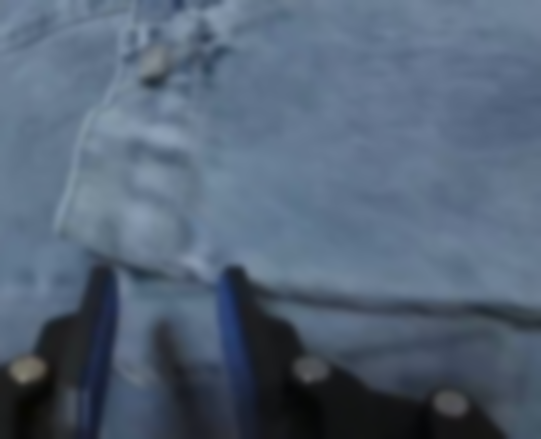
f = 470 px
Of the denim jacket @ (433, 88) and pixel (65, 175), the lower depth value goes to the denim jacket @ (433, 88).
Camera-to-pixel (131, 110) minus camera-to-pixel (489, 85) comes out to 40 mm.
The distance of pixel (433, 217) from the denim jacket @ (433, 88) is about 41 mm.
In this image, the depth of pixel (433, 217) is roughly 134 mm.
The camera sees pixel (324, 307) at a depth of 140 mm.
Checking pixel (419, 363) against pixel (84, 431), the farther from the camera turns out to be pixel (419, 363).
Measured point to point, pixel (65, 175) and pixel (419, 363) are 153 mm apart.
